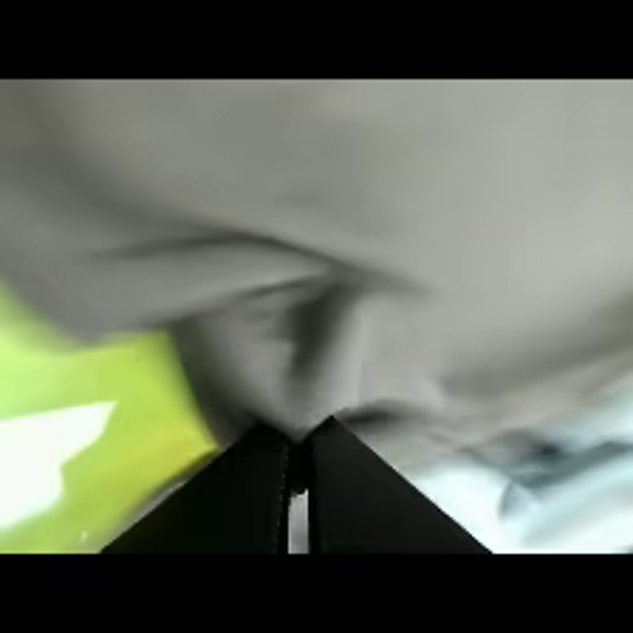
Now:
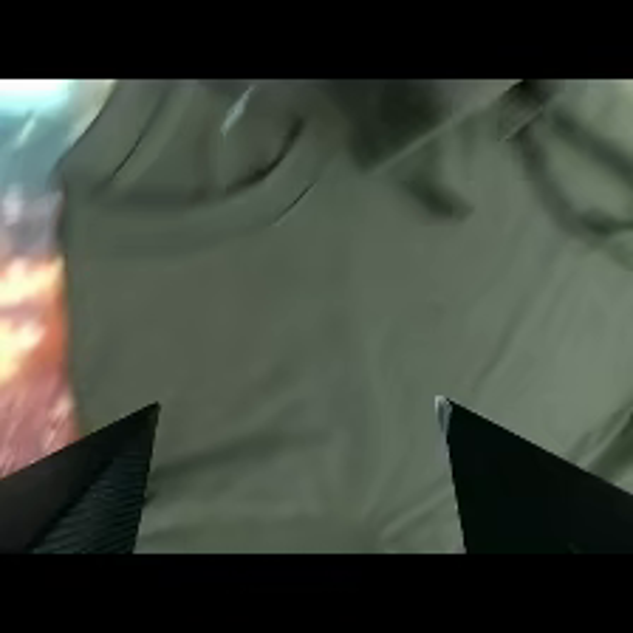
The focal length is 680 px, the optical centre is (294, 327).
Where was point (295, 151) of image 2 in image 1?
out of view
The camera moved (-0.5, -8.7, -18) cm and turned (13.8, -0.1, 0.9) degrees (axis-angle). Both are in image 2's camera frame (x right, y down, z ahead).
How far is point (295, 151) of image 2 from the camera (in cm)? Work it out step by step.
In image 1: out of view, so can't triangulate
Depth: about 30.0 cm
